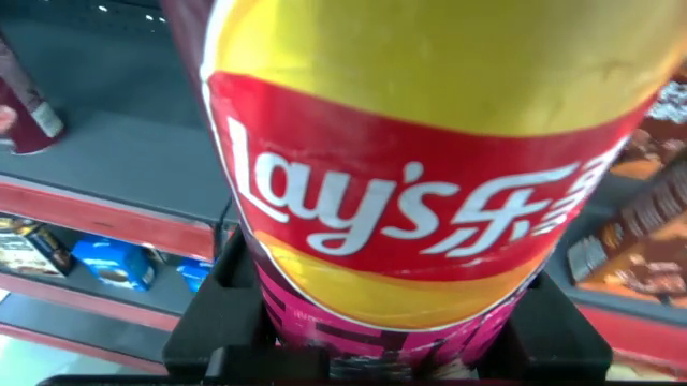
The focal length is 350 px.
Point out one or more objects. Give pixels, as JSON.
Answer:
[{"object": "crisp can", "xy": [430, 161]}]

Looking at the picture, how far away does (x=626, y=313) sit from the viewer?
337mm
